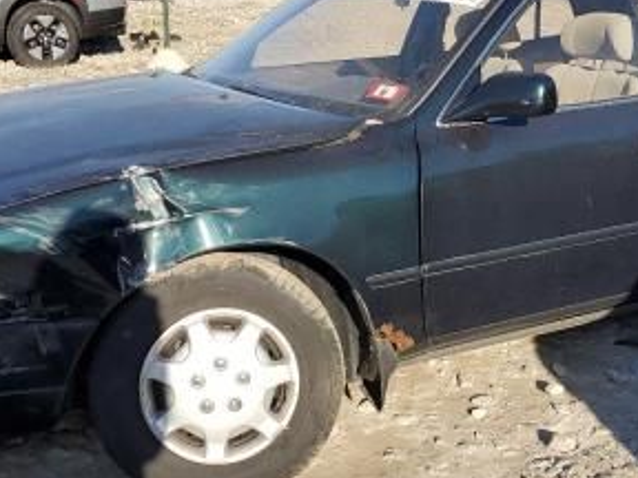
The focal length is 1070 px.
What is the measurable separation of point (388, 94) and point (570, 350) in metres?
1.43

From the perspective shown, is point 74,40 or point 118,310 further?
point 74,40

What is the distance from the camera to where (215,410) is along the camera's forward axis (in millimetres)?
3183

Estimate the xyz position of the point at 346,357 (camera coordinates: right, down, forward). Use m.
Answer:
(0.09, 0.38, 3.46)

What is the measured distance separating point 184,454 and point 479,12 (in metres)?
1.77

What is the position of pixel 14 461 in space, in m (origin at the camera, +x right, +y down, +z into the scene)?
(-0.98, 0.72, 3.54)

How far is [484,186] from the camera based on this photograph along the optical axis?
347 centimetres

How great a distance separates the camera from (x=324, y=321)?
3242 mm

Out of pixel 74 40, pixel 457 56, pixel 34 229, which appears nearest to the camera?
pixel 34 229

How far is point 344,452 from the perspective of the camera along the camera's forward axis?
11.7 ft

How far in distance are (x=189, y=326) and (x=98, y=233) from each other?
1.23 ft

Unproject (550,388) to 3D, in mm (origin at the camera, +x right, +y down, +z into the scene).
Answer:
(874, 564, 4000)

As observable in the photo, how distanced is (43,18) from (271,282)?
10.7 m

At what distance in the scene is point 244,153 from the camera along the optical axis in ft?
10.5

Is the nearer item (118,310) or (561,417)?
(118,310)

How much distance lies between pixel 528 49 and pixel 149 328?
5.60ft

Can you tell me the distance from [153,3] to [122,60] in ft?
31.5

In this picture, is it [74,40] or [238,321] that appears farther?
[74,40]

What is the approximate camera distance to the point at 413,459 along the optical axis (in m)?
3.53

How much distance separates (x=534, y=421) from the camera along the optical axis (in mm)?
3761

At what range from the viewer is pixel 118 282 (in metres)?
3.01

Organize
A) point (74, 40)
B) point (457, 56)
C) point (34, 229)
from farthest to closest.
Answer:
1. point (74, 40)
2. point (457, 56)
3. point (34, 229)

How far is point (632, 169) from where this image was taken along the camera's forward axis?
3.73 meters
